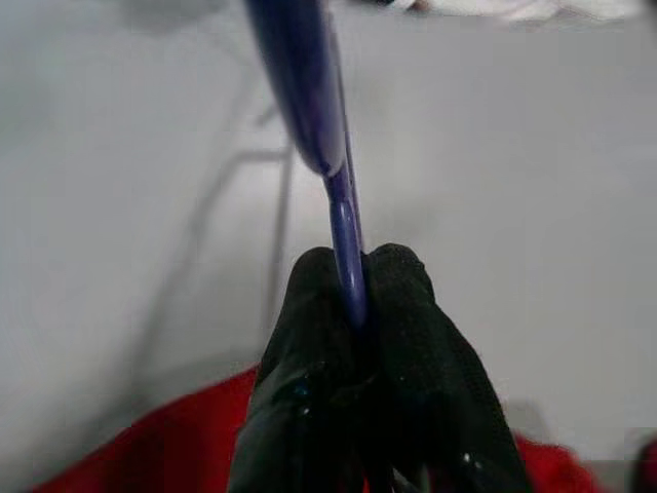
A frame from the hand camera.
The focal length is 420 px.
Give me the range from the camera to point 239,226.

9.5 in

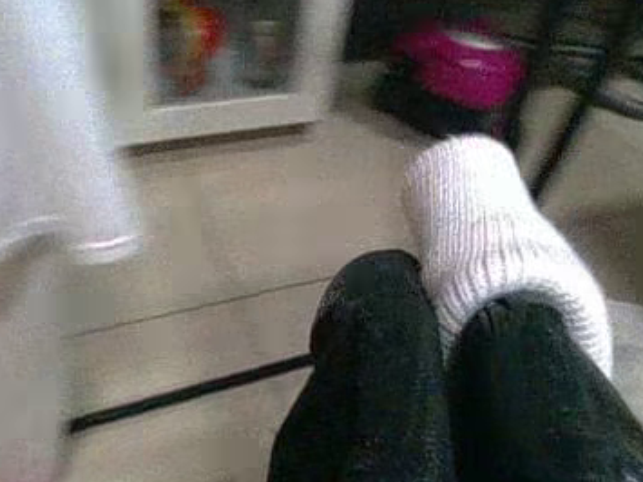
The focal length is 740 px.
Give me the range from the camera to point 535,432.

2.4 in

